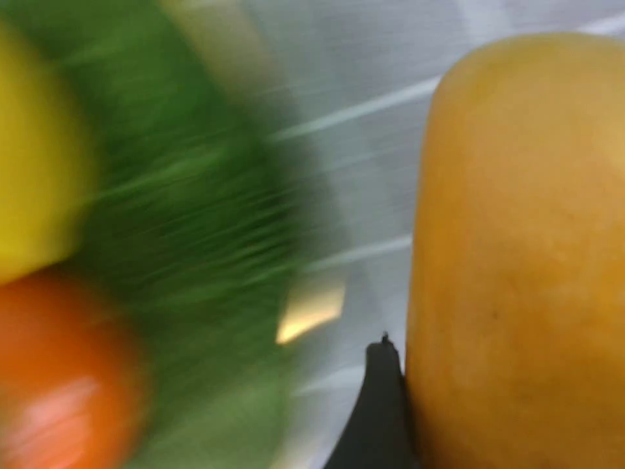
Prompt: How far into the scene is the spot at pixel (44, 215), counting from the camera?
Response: 16.1 centimetres

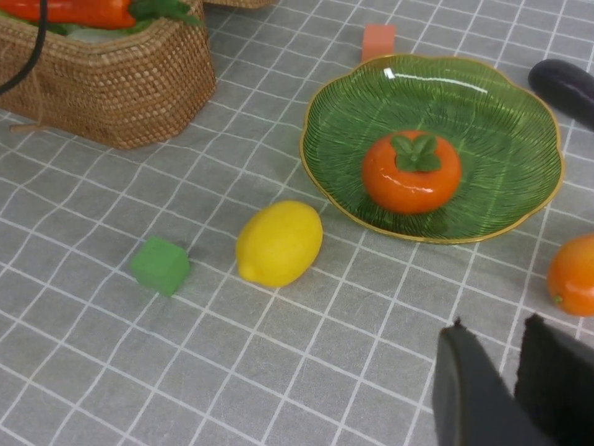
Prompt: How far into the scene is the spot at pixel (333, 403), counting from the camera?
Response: 44.2 centimetres

